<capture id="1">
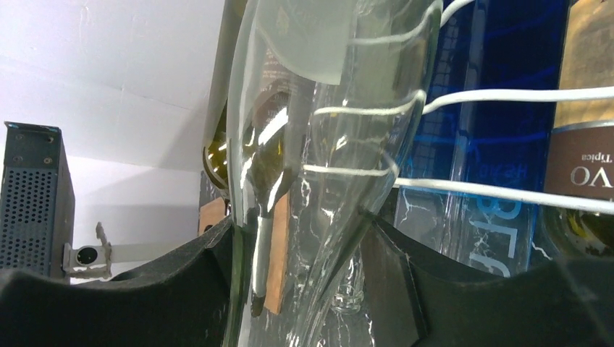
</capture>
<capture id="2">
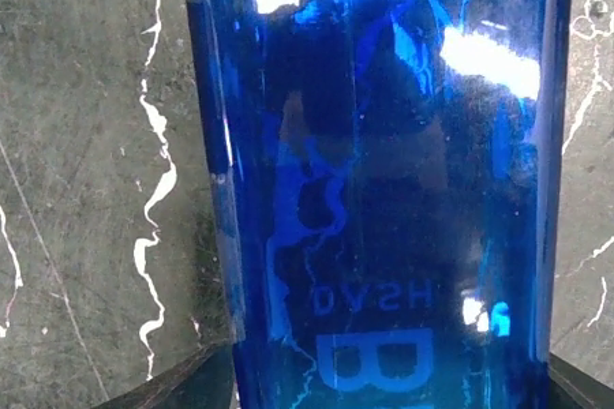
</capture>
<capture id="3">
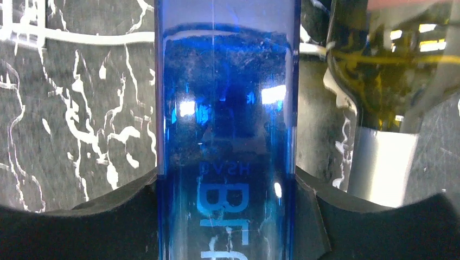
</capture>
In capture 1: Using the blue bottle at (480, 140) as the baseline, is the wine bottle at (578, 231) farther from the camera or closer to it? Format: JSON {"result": "closer"}
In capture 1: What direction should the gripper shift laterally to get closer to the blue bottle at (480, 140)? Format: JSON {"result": "right"}
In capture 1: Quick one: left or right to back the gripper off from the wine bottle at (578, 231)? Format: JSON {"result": "left"}
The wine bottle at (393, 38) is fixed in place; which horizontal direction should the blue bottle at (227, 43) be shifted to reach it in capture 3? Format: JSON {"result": "right"}
